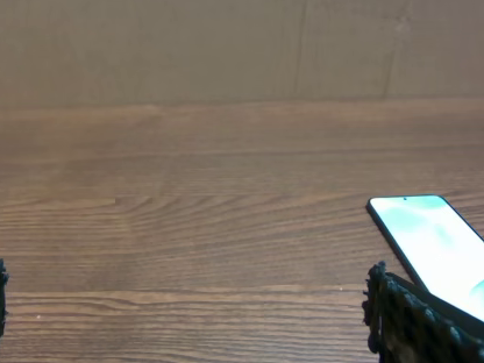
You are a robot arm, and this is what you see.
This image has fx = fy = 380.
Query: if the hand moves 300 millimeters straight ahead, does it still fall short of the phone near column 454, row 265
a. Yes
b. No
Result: b
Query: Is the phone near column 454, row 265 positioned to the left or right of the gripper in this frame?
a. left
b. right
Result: b
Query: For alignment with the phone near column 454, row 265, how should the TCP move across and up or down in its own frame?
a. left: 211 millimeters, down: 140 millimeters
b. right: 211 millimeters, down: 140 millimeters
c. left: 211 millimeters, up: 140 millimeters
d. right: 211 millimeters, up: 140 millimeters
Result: b
